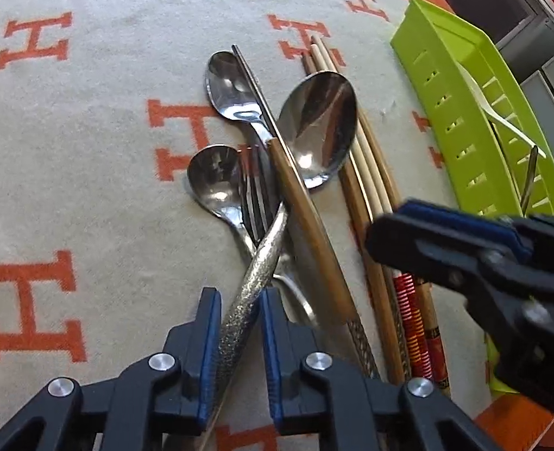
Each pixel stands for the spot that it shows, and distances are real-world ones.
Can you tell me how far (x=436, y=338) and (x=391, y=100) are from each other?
0.155m

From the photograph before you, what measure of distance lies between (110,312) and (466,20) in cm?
92.8

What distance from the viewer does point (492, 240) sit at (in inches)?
3.74

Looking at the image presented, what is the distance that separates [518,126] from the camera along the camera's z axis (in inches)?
9.32

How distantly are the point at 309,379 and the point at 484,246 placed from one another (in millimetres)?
67

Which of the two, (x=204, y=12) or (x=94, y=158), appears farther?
(x=204, y=12)

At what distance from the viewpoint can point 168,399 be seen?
0.226ft

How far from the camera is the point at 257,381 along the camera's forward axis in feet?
0.420

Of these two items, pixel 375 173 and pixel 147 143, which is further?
pixel 375 173

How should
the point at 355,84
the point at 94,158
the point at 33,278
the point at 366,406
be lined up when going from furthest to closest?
the point at 355,84 > the point at 94,158 > the point at 33,278 > the point at 366,406

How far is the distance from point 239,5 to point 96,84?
0.378ft

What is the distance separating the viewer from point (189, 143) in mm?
148

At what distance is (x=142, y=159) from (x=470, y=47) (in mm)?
320

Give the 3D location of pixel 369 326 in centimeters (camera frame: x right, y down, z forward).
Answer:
(4.5, 4.9, 15.4)

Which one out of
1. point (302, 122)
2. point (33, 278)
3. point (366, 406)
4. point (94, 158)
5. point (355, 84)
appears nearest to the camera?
point (366, 406)

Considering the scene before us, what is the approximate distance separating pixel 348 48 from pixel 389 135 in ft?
0.245

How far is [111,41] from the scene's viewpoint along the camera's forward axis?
0.149 meters

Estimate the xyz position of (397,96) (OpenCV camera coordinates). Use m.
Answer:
(0.088, -0.091, 0.216)

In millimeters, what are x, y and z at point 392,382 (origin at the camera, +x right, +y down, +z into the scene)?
(60, 79, 149)

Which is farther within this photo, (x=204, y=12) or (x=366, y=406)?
(x=204, y=12)

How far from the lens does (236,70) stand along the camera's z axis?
0.536 feet

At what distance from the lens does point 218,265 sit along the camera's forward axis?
0.137 m

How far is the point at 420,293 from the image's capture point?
166 millimetres
